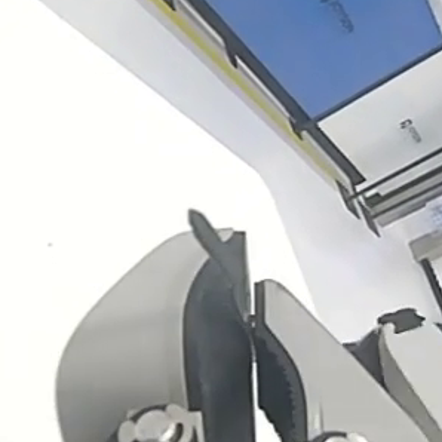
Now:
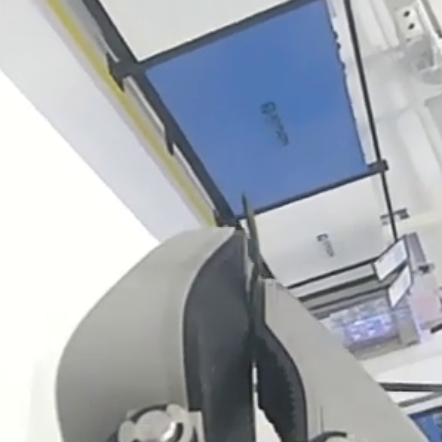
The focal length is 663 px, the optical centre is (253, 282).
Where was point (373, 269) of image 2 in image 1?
out of view
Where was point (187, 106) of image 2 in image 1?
[242, 12]
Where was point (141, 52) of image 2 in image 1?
out of view
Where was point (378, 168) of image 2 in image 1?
out of view
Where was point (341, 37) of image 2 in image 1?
out of view
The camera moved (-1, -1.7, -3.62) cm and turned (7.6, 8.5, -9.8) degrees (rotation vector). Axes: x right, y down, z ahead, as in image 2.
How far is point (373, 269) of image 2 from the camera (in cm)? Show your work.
Same point in image 1: out of view, so can't triangulate
Estimated depth: about 395.3 cm
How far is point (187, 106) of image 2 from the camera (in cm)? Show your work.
Same point in image 1: (242, 12)
Lens distortion: small
Corrected for the turn = (242, 12) rotated by (-7.6, -8.5, 9.8) degrees = (183, 102)
Parallax in x = 183 - 187 = -4 px, too small to triangulate
Estimated depth: about 288.4 cm
